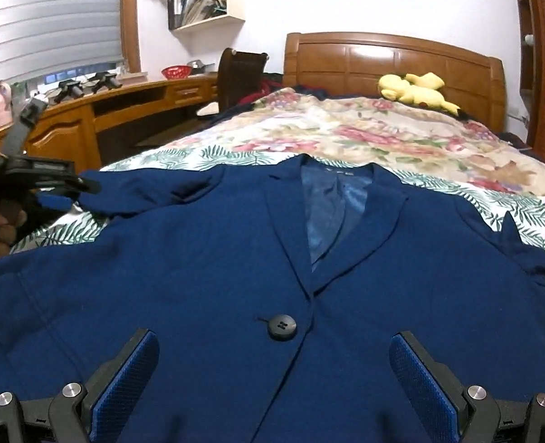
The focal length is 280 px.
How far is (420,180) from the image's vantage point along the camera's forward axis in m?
0.472

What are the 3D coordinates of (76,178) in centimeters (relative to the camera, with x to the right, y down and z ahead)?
(-21.7, -5.4, 25.2)

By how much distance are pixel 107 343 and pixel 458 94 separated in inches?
75.38

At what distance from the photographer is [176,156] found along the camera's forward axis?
2.133 feet

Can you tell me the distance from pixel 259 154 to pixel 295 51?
1488mm

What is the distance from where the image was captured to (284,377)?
141 millimetres

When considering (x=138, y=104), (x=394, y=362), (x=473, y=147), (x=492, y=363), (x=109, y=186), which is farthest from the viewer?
(x=138, y=104)

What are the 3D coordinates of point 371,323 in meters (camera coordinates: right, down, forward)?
(0.071, 0.071, 0.179)

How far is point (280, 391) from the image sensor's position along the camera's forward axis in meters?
0.132

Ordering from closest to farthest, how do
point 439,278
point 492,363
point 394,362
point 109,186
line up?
point 394,362, point 492,363, point 439,278, point 109,186

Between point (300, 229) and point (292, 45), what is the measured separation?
184.1 cm

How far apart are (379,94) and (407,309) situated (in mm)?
1618

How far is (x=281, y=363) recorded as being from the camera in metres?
0.149

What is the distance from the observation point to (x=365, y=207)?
345 millimetres

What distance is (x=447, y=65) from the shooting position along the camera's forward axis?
128.0cm

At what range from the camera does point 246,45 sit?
71.82 inches

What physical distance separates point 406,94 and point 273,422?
5.278 ft

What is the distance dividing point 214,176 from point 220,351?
324mm

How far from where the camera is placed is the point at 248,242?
277mm

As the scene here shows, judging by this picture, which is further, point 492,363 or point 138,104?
point 138,104

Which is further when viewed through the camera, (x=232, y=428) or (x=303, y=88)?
(x=303, y=88)

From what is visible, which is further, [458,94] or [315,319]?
[458,94]

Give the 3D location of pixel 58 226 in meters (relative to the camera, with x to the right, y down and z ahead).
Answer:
(-0.314, -0.003, 0.320)
